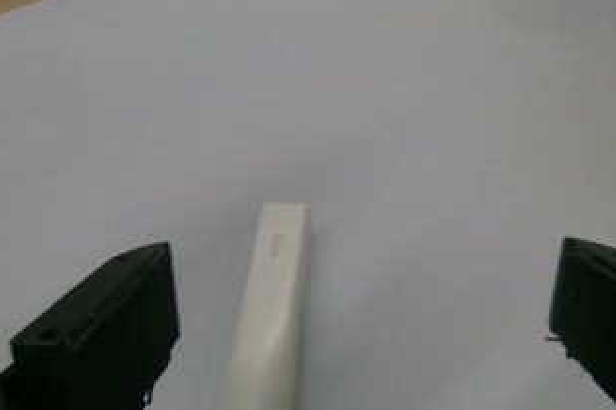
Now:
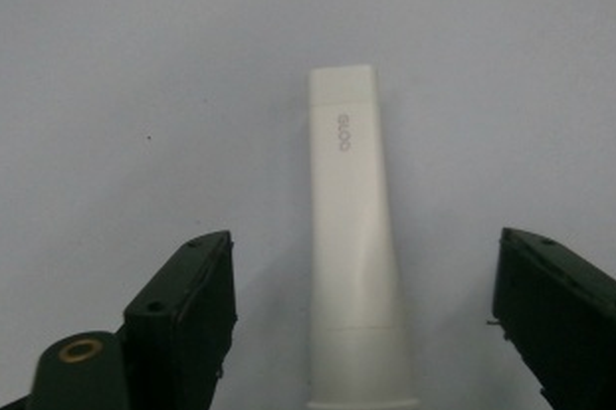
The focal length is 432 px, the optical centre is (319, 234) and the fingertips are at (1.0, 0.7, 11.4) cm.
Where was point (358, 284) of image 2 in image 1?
[266, 350]
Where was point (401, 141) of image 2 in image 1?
[326, 260]
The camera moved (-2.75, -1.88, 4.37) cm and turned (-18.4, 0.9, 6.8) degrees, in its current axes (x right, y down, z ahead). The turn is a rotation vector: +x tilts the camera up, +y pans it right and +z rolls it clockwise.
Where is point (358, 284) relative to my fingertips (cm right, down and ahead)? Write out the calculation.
Same point in image 1: (266, 350)
Lens distortion: small
With the camera's turn undone = (266, 350) rotated by (18.4, -0.9, -6.8) degrees = (267, 215)
Parallax in x = 267 - 358 = -91 px
Pixels from centre = 267 - 319 = -52 px
Depth = (focal length * move right - pixels from centre * move ahead) / parallax = (432 * (-2.75) - (-52) * 4.37) / (-91) = (-1188 - (-227.24)) / (-91) = -960.76 / (-91) = 10.6 cm
Right of the camera = (x - centre x) * depth / focal length = (358 - 319) * 10.6 / 432 = 1.0 cm
Down from the camera = (y - centre y) * depth / focal length = (284 - 234) * 10.6 / 432 = 1.2 cm
Offset = (right, down, depth) - fingertips = (1.0, 1.2, 10.6) - (1.0, 0.7, 11.4) = (0.0, 0.5, -0.8) cm
Between the fingers? yes
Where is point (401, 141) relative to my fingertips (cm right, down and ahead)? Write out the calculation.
Same point in image 1: (326, 260)
Lens distortion: small
With the camera's turn undone = (326, 260) rotated by (18.4, -0.9, -6.8) degrees = (314, 118)
Parallax in x = 314 - 401 = -87 px
Pixels from centre = 314 - 319 = -5 px
Depth = (focal length * move right - pixels from centre * move ahead) / parallax = (432 * (-2.75) - (-5) * 4.37) / (-87) = (-1188 - (-21.85)) / (-87) = -1166.15 / (-87) = 13.4 cm
Right of the camera = (x - centre x) * depth / focal length = (401 - 319) * 13.4 / 432 = 2.5 cm
Down from the camera = (y - centre y) * depth / focal length = (141 - 234) * 13.4 / 432 = -2.9 cm
Offset = (right, down, depth) - fingertips = (2.5, -2.9, 13.4) - (1.0, 0.7, 11.4) = (1.5, -3.6, 2.0) cm
Between the fingers? no
